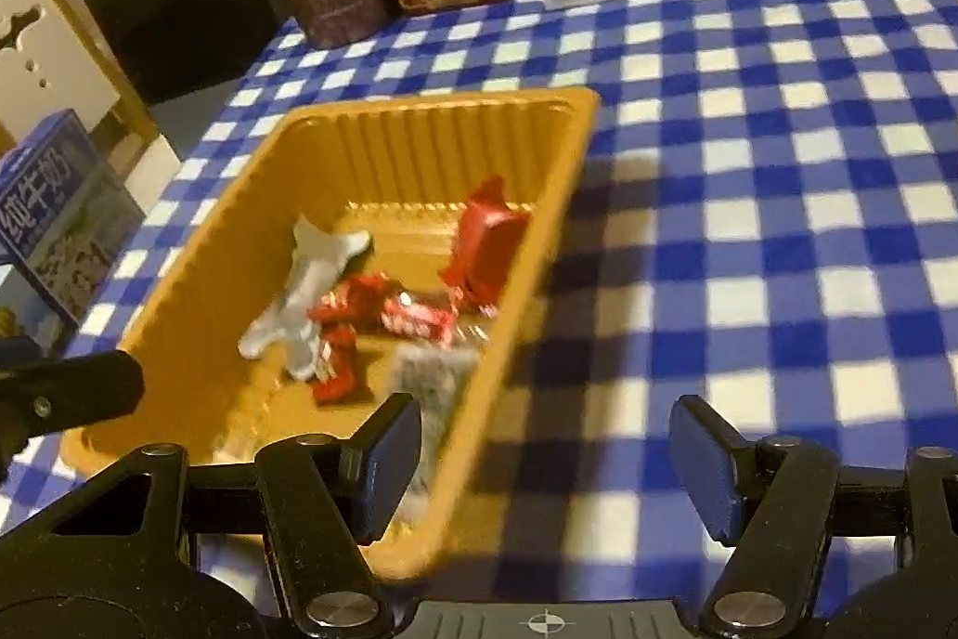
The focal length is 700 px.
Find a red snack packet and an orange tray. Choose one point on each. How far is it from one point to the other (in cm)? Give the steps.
Red snack packet: pixel (487, 234), depth ≈ 34.6 cm
Orange tray: pixel (394, 167), depth ≈ 43.0 cm
Offset across the image ≈ 7.9 cm
Depth offset = 43.0 − 34.6 = 8.4 cm
Distance = √(offset across the image² + depth offset²) = √(7.9² + 8.4²) = 11.5 cm
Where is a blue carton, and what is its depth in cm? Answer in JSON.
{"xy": [54, 214], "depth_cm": 78.2}
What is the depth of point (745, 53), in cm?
47.0
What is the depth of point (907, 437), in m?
0.24
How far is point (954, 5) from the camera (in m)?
0.45
